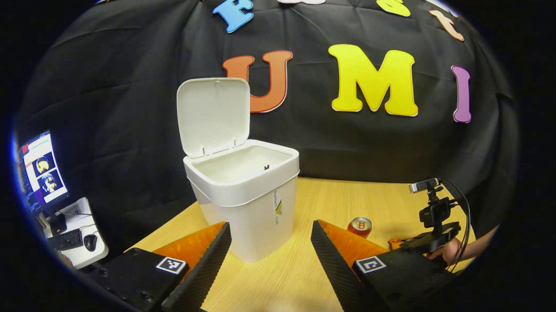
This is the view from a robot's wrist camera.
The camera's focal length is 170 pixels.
- At what distance from the camera does the garbage bin seen at [247, 200] appear? Tell me briefly.
- 26 cm or so.
- Range to the point at [242, 268]? Answer in a sentence.
- The camera is 32 cm from the point at [242, 268].
- Let me check the distance from the point at [387, 91] to the garbage bin seen at [247, 200]. Tell me briefly.
- Estimated: 61 cm.
- Determine whether the point at [410, 144] is located at a distance greater than 40 cm from the camera. Return a boolean.
- true
